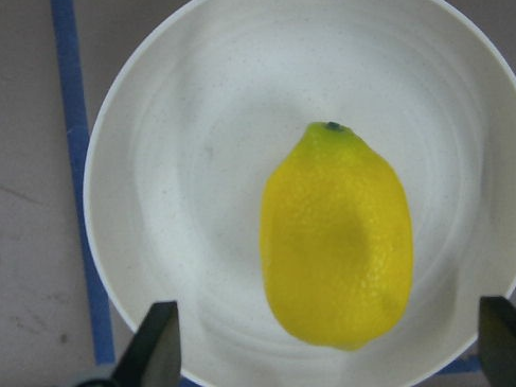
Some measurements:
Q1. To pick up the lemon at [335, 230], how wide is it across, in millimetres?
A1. 58 millimetres

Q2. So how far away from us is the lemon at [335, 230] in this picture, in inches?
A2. 6.9 inches

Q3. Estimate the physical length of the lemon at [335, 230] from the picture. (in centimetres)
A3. 8.4 centimetres

